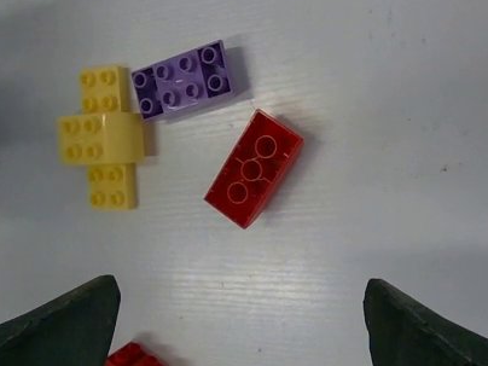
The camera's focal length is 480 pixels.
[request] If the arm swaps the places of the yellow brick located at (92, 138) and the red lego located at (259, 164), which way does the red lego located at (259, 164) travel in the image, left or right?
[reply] left
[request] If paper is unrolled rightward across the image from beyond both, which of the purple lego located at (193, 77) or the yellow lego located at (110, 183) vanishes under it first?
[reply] the yellow lego
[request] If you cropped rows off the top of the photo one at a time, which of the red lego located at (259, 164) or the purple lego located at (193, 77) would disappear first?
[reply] the purple lego
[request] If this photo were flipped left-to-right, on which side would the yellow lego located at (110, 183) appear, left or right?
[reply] right
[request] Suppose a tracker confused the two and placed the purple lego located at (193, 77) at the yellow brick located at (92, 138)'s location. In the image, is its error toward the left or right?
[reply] left
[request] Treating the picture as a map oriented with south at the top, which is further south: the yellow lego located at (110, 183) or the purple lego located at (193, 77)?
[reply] the purple lego
